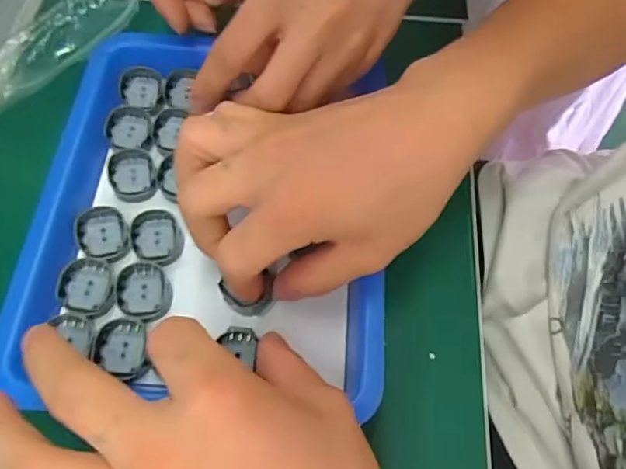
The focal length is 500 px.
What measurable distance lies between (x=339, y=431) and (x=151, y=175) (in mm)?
181

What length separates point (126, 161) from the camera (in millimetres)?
282

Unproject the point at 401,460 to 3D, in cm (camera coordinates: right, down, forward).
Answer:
(4.1, 10.4, 23.0)

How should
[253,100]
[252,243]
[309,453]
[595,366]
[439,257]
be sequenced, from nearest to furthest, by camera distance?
1. [309,453]
2. [252,243]
3. [253,100]
4. [439,257]
5. [595,366]

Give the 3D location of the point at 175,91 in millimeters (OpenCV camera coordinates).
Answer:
(-83, -87, 305)

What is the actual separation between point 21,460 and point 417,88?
195mm

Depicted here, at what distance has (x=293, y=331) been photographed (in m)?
0.253

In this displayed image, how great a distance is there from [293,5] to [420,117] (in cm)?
7.7

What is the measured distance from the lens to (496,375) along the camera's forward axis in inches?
13.14

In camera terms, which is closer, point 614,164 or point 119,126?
point 119,126

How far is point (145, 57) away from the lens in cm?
30.5

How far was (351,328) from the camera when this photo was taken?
0.245m

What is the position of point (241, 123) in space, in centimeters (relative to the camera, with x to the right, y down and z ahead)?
(-3.2, -5.0, 22.2)

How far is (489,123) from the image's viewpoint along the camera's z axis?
205 mm

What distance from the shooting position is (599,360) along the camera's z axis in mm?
287

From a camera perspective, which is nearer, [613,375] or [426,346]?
[426,346]

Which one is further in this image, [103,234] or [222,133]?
[103,234]

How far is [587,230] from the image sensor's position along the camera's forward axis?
12.60 inches

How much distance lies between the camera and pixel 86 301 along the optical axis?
0.246 meters

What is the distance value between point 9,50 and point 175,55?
0.349ft

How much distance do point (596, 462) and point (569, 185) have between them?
0.580 feet

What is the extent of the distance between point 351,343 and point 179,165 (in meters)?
0.116

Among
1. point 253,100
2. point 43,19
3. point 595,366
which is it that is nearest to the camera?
point 253,100
